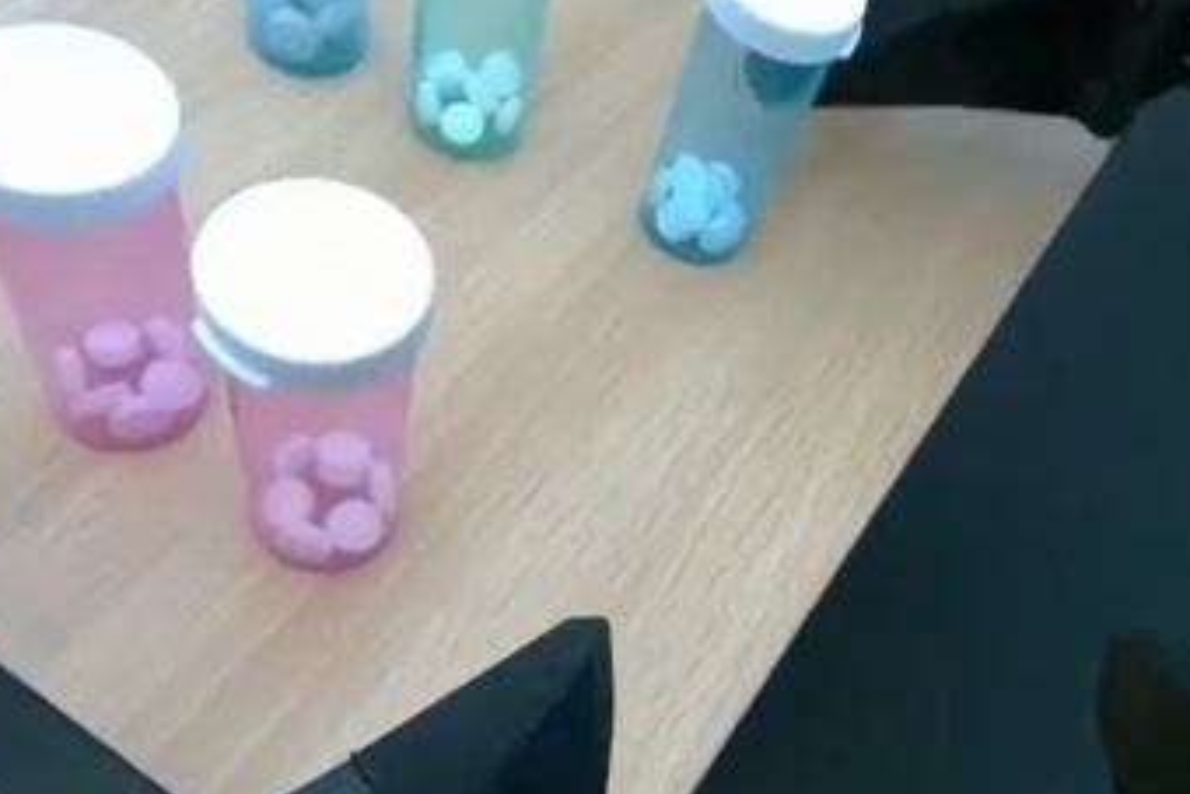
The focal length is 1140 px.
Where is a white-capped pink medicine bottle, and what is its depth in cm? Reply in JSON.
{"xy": [50, 106], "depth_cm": 13.1}
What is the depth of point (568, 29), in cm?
23.9
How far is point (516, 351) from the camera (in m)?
0.196
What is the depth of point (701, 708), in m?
0.173
